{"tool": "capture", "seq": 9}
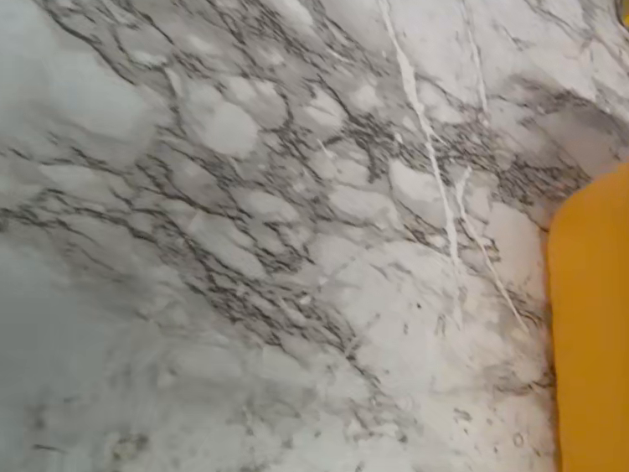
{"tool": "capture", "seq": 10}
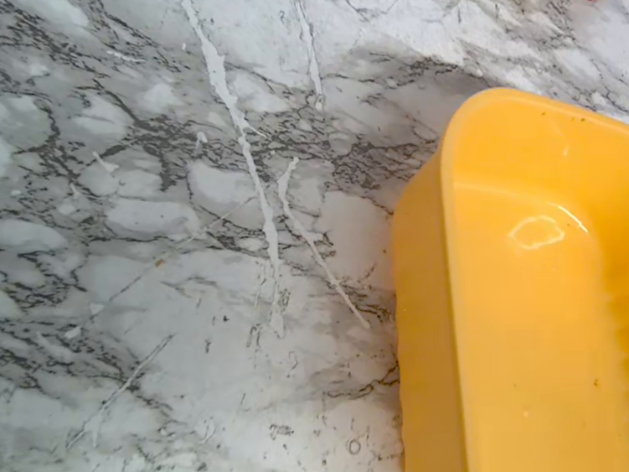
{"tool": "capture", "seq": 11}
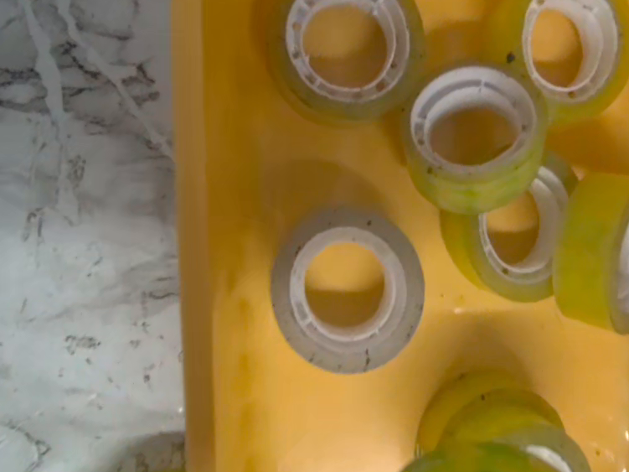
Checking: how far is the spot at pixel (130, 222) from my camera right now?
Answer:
About 173 millimeters.
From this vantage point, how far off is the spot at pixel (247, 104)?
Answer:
It's roughly 163 millimeters from the lens.
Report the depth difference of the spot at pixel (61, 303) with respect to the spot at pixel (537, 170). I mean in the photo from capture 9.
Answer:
Looks like -108 millimeters.
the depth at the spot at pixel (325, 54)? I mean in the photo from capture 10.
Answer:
About 275 millimeters.
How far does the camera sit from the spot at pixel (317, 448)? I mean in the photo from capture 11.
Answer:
I'd estimate 181 millimeters.
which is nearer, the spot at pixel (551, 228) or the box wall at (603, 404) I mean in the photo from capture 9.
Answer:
The box wall at (603, 404) sits closer.
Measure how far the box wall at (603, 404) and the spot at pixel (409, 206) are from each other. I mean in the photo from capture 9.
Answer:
Roughly 107 millimeters.
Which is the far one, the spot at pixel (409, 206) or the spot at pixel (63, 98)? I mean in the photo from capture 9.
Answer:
The spot at pixel (409, 206), I'd say.
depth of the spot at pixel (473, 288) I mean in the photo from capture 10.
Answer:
It's 260 millimeters away.
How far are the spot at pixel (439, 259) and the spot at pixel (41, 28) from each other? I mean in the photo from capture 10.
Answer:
Straight line: 170 millimeters.
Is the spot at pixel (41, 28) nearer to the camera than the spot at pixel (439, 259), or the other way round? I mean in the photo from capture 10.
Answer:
Closer: the spot at pixel (439, 259)
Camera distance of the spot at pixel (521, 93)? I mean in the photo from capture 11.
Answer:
It's about 157 millimeters away.
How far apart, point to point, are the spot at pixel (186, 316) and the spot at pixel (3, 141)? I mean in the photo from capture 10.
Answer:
I get 83 millimeters.
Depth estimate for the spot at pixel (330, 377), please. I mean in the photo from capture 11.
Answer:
Approximately 179 millimeters.
